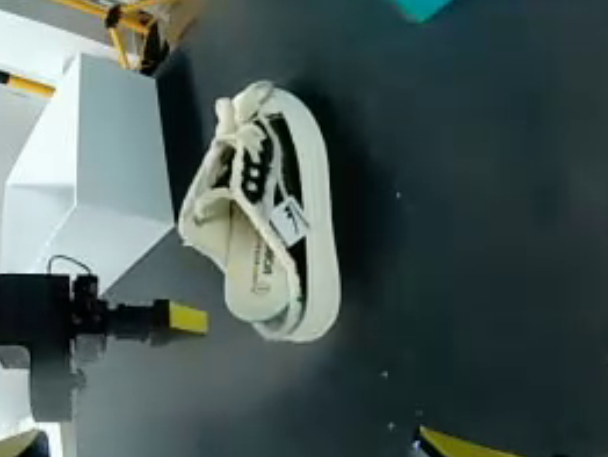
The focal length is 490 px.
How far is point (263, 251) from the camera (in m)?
0.425
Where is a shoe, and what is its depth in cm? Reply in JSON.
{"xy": [268, 216], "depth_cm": 39.2}
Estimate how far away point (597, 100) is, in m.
0.255
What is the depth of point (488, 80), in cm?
32.6
